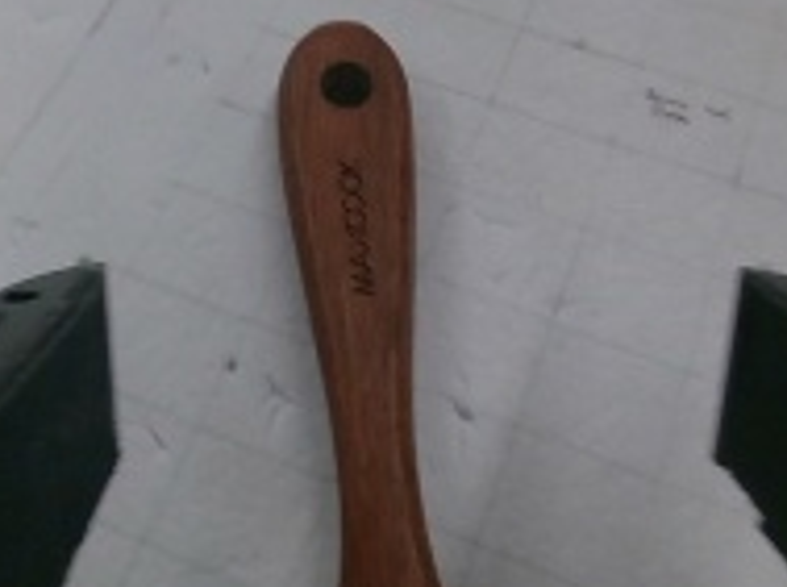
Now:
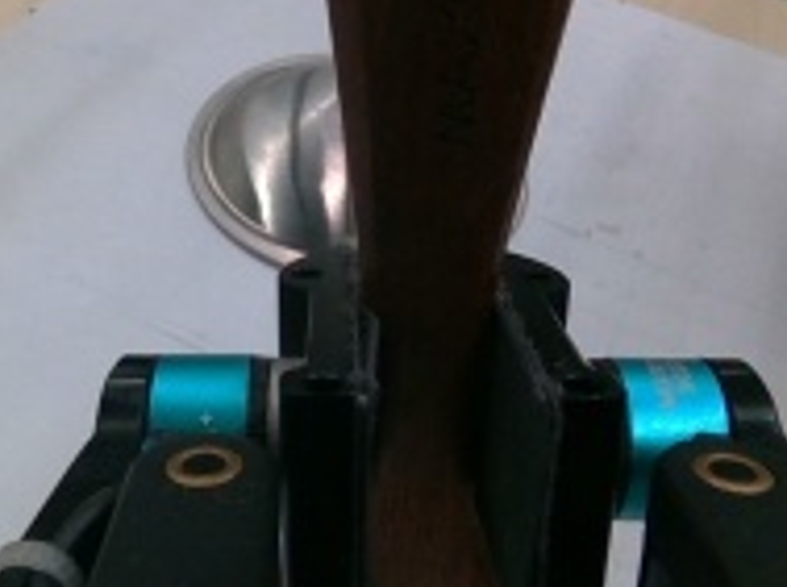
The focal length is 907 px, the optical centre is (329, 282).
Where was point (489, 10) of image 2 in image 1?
moved
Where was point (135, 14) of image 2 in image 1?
out of view
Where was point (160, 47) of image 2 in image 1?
out of view
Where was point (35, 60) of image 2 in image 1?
out of view
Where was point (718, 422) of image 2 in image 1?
on the gripper
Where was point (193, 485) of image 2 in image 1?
on the gripper
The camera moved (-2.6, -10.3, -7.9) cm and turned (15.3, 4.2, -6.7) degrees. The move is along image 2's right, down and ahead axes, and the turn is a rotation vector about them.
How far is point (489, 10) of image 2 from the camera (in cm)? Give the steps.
Match in image 1: it moved, so can't triangulate
Depth by eye ≈ 7.0 cm
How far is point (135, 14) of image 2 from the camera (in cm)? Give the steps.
Match in image 1: out of view, so can't triangulate
Depth by eye ≈ 45.2 cm
